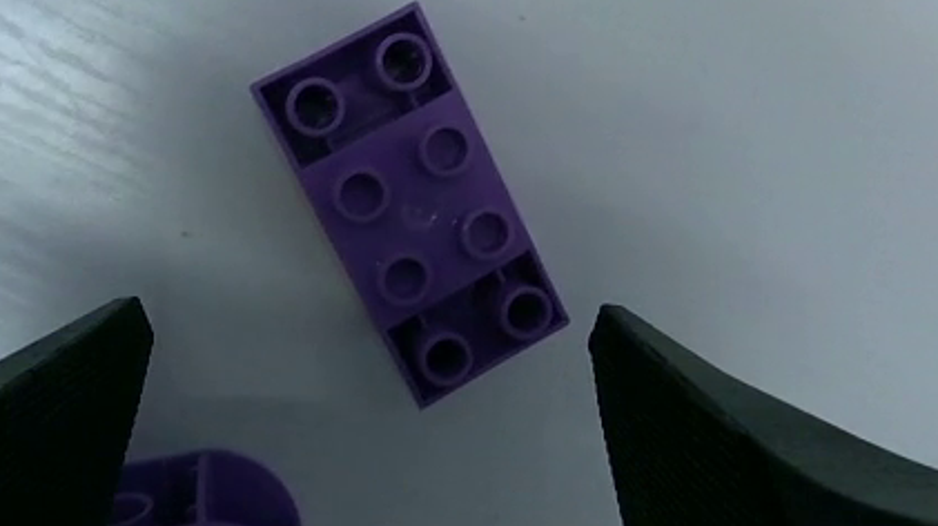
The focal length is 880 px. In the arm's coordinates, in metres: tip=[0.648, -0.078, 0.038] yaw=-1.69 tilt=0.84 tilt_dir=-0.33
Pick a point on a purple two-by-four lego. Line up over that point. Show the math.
Purple two-by-four lego: at (411, 201)
Going straight down, the gripper lands at: (365, 316)
Error right in the image ~ 0.006 m
Error up in the image ~ 0.020 m
Image right, in the arm's axes = (cos(yaw), sin(yaw)) = (cos(-1.69), sin(-1.69)) = (-0.119, -0.993)
Image up, in the arm's axes = (-sin(yaw), cos(yaw)) = (0.993, -0.119)
Move = error right * image right + error up * image up = 0.006 * (-0.119, -0.993) + 0.020 * (0.993, -0.119) = (0.019, -0.008) m
Target = tip + move = (0.648, -0.078) + (0.019, -0.008) = (0.667, -0.086) m
Length of the move = sqrt(0.019**2 + (-0.008)**2) = 0.021 m
Lined up before the move (within 0.02 m)? 0.021 >= 0.02, so no
